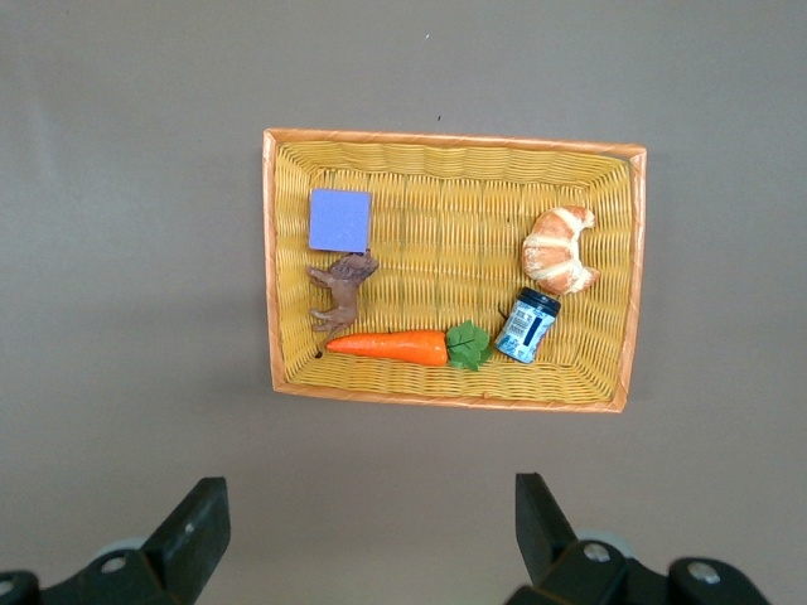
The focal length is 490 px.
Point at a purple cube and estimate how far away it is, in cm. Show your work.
Pixel: (341, 213)
Edge pixels: (338, 251), (341, 191)
Apparent size = √((341 − 338)² + (251 − 191)²) = 60 px
Physical size ≈ 6.1 cm
Depth = focal length × physical size ÷ apparent size = 490 × 6.1 ÷ 60 = 49.8 cm
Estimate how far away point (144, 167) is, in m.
0.566
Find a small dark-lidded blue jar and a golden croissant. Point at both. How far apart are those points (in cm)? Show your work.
Small dark-lidded blue jar: pixel (534, 314), depth ≈ 53.2 cm
Golden croissant: pixel (550, 255), depth ≈ 52.1 cm
Offset in the image plane ≈ 6.5 cm
Depth offset = 53.2 − 52.1 = 1.1 cm
Distance = √(offset in the image plane² + depth offset²) = √(6.5² + 1.1²) = 6.6 cm
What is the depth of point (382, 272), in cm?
57.3
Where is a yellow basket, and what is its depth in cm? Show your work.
Pixel: (458, 201)
Edge pixels: (266, 263), (640, 279)
Apparent size = √((640 − 266)² + (279 − 263)²) = 374 px
Physical size ≈ 39.3 cm
Depth = focal length × physical size ÷ apparent size = 490 × 39.3 ÷ 374 = 51.5 cm
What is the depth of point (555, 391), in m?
0.551
